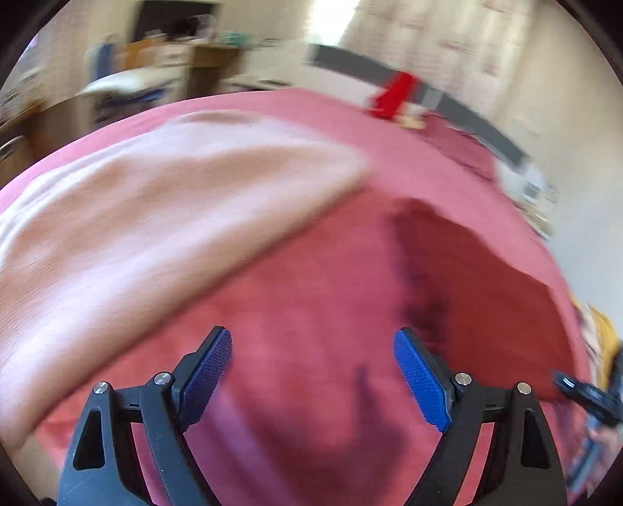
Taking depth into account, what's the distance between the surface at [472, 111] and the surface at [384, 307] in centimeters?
It's about 192.7 centimeters.

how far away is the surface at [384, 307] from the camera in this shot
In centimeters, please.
Around 22.5 centimeters.

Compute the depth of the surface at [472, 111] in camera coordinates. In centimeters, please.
Estimated at 123.0 centimeters.

